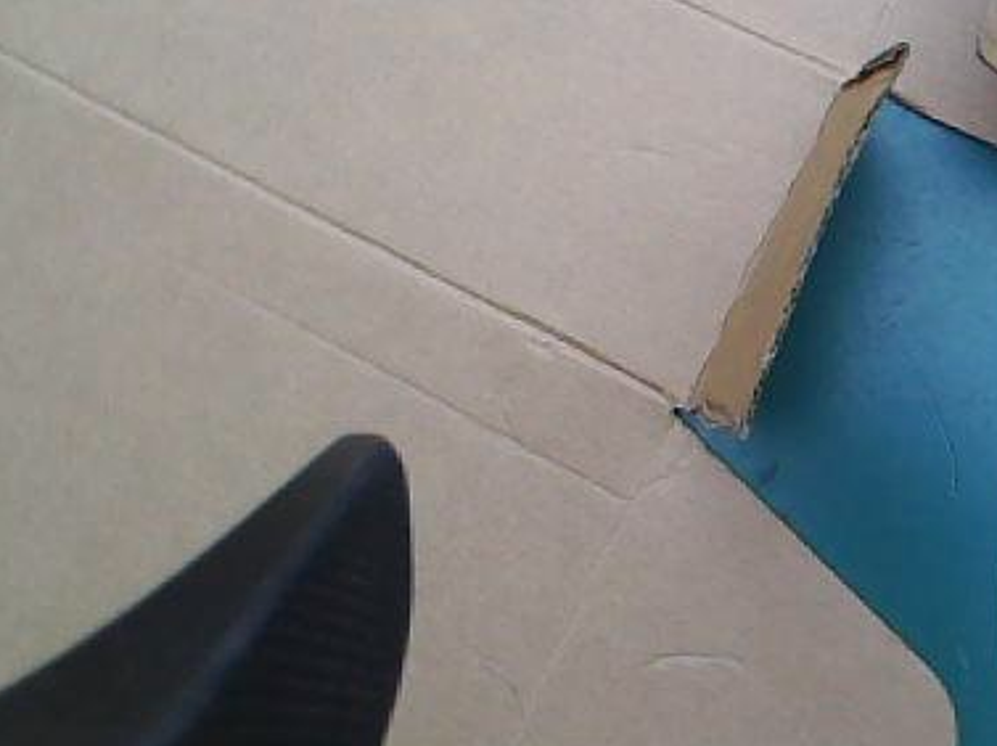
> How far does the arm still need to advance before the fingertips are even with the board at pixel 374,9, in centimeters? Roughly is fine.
27
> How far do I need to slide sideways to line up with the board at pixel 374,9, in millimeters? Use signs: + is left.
92
